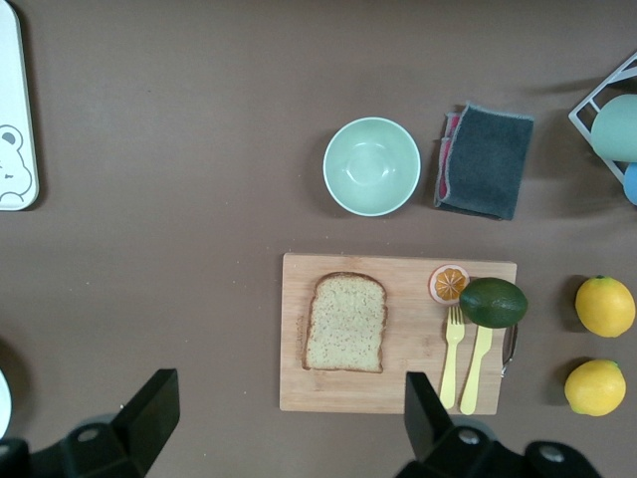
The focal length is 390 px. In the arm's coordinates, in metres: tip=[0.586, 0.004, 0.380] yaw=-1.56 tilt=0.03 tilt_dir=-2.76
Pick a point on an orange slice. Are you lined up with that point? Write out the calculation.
Orange slice: pixel (450, 279)
Spot straight below the gripper: (307, 243)
Error right in the picture ~ 0.197 m
Error up in the picture ~ -0.050 m
Picture right, in the arm's axes = (cos(yaw), sin(yaw)) = (cos(-1.56), sin(-1.56)) = (0.011, -1.000)
Picture up, in the arm's axes = (-sin(yaw), cos(yaw)) = (1.000, 0.011)
Move = error right * picture right + error up * picture up = 0.197 * (0.011, -1.000) + (-0.050) * (1.000, 0.011) = (-0.048, -0.198) m
Target = tip + move = (0.586, 0.004) + (-0.048, -0.198) = (0.538, -0.194) m
Distance to move = sqrt((-0.048)**2 + (-0.198)**2) = 0.204 m
Lined up (within 0.02 m)? 0.204 >= 0.02, so no
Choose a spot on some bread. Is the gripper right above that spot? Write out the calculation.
Bread: pixel (348, 309)
Spot straight below the gripper: (307, 243)
Error right in the picture ~ 0.056 m
Error up in the picture ~ -0.090 m
Picture right, in the arm's axes = (cos(yaw), sin(yaw)) = (cos(-1.56), sin(-1.56)) = (0.011, -1.000)
Picture up, in the arm's axes = (-sin(yaw), cos(yaw)) = (1.000, 0.011)
Move = error right * picture right + error up * picture up = 0.056 * (0.011, -1.000) + (-0.090) * (1.000, 0.011) = (-0.089, -0.057) m
Target = tip + move = (0.586, 0.004) + (-0.089, -0.057) = (0.497, -0.053) m
Distance to move = sqrt((-0.089)**2 + (-0.057)**2) = 0.106 m
Lined up (within 0.02 m)? 0.106 >= 0.02, so no
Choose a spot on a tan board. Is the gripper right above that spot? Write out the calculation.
Tan board: pixel (414, 346)
Spot straight below the gripper: (307, 243)
Error right in the picture ~ 0.152 m
Error up in the picture ~ -0.151 m
Picture right, in the arm's axes = (cos(yaw), sin(yaw)) = (cos(-1.56), sin(-1.56)) = (0.011, -1.000)
Picture up, in the arm's axes = (-sin(yaw), cos(yaw)) = (1.000, 0.011)
Move = error right * picture right + error up * picture up = 0.152 * (0.011, -1.000) + (-0.151) * (1.000, 0.011) = (-0.149, -0.154) m
Target = tip + move = (0.586, 0.004) + (-0.149, -0.154) = (0.437, -0.150) m
Distance to move = sqrt((-0.149)**2 + (-0.154)**2) = 0.214 m
Lined up (within 0.02 m)? 0.214 >= 0.02, so no
